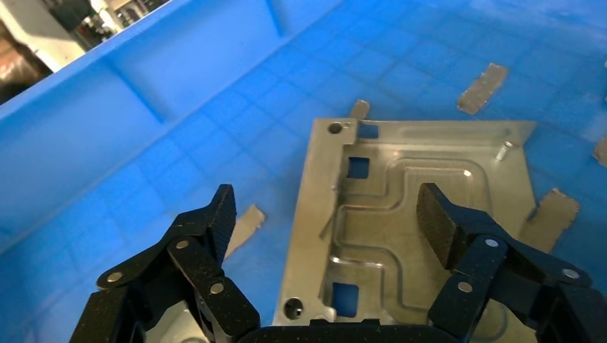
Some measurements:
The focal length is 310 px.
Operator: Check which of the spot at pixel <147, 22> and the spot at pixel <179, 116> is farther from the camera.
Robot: the spot at pixel <179, 116>
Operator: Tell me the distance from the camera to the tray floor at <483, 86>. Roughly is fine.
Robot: about 0.20 meters
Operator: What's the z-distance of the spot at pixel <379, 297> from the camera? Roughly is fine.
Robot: about 0.14 meters
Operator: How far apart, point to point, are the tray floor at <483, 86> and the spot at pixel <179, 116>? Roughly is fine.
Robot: about 0.21 meters
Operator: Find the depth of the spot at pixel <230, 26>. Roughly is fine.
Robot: about 0.22 meters
